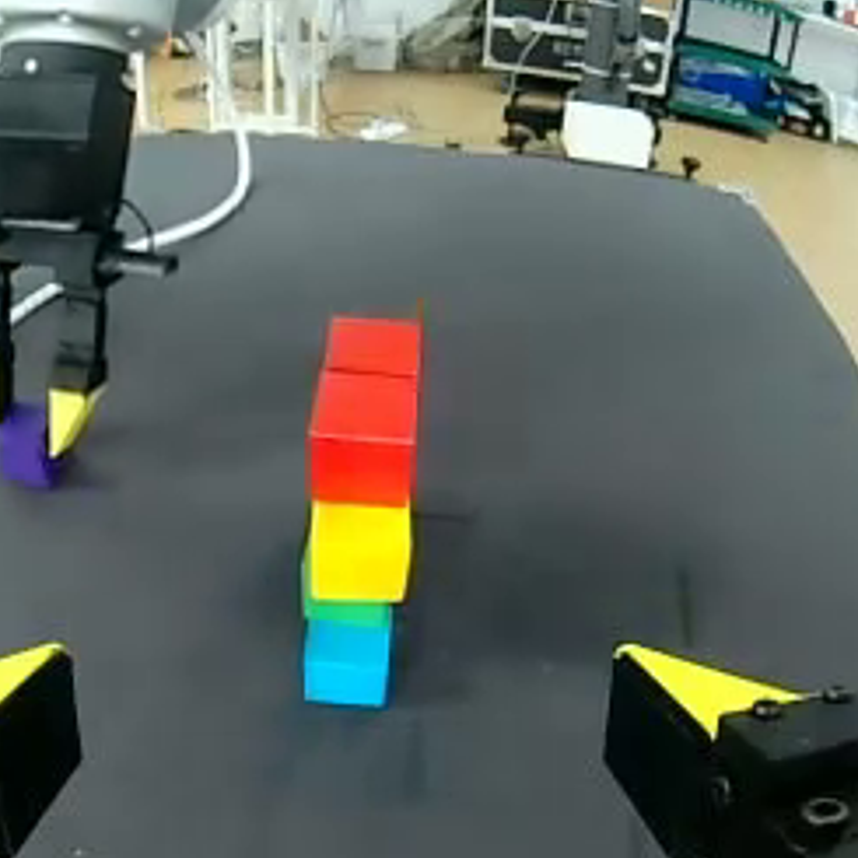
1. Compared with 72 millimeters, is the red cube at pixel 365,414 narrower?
yes
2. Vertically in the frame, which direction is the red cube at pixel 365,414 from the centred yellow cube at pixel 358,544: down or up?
up
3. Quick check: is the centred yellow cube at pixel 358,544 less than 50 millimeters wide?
yes
